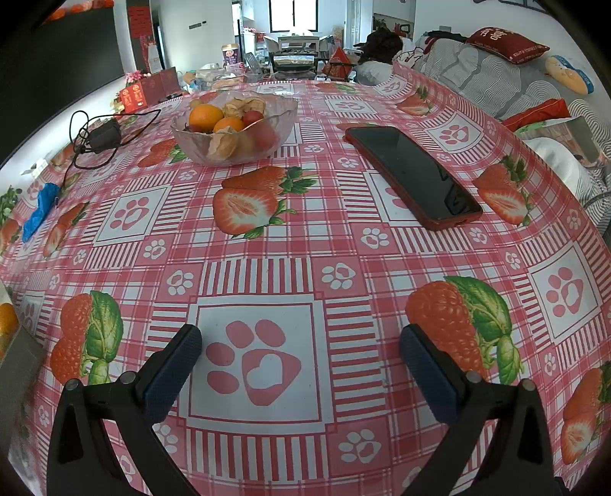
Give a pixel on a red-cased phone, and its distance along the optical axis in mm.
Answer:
(412, 175), 180 mm

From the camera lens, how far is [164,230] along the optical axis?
6.20 inches

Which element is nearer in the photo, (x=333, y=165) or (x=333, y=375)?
(x=333, y=375)

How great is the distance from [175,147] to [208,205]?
15.0cm

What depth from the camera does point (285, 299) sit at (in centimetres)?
12.5

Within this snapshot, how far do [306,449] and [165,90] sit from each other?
295.5 centimetres

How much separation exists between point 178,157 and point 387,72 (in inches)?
77.08

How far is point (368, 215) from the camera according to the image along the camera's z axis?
0.534ft

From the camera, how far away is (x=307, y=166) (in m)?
0.199

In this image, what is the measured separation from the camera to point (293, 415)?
3.53 inches

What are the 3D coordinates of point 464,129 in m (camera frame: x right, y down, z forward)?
(0.224, -0.177, 0.223)

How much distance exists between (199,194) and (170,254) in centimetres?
6.4

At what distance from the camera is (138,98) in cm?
144.5

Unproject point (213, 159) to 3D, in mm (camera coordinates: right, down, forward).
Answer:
(-76, -89, 183)

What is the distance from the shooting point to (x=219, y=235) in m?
0.153

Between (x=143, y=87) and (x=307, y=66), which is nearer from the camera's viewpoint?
(x=307, y=66)

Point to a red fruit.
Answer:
(254, 117)

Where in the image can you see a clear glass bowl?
(198, 146)

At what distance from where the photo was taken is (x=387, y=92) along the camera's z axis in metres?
0.373

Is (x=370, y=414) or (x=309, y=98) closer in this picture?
(x=370, y=414)
